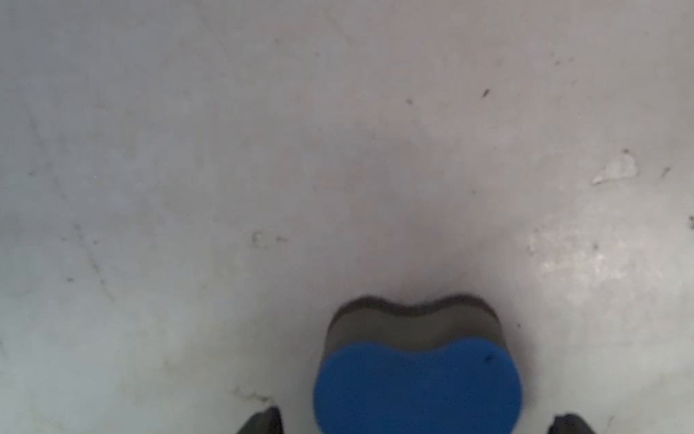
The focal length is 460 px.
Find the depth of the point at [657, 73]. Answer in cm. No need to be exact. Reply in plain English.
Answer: I'd estimate 8 centimeters.
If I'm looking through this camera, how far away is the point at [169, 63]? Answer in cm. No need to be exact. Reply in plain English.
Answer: I'd estimate 9 centimeters.
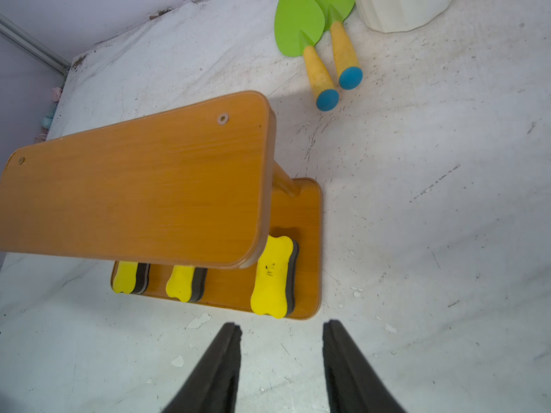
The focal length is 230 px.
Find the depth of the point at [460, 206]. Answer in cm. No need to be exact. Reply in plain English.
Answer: I'd estimate 21 centimeters.
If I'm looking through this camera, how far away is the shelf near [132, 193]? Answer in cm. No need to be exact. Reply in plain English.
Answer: I'd estimate 16 centimeters.
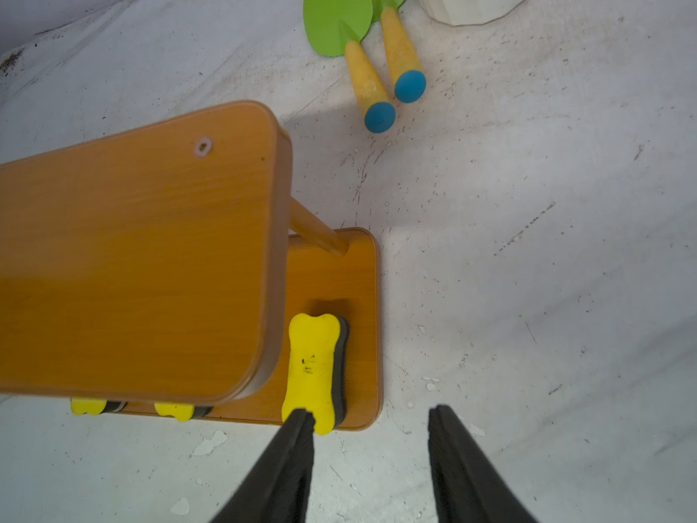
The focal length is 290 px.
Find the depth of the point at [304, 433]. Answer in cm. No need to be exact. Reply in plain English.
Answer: I'd estimate 9 centimeters.
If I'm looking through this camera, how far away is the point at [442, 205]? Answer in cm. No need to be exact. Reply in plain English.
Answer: I'd estimate 23 centimeters.
